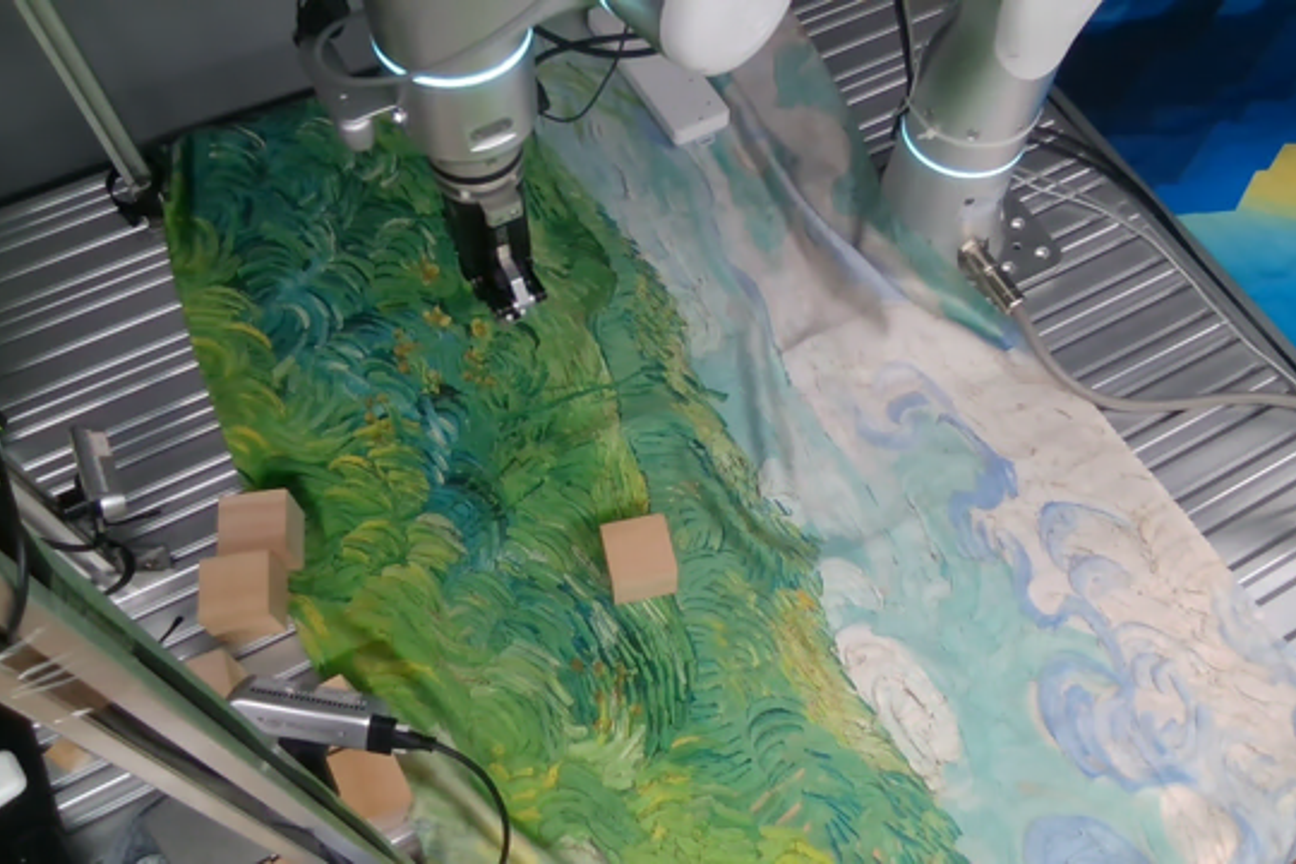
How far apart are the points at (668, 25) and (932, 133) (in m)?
0.493
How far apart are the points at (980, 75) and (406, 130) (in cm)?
51.6
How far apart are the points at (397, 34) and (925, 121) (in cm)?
56.7
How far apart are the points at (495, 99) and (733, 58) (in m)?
0.156
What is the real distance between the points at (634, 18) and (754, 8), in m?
0.070
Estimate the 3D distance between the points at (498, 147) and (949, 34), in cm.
45.9
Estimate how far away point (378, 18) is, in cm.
65.2
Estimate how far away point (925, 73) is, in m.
1.025
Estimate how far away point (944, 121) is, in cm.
103.2
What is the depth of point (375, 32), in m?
0.674
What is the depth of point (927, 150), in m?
1.072
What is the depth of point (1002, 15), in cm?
89.9
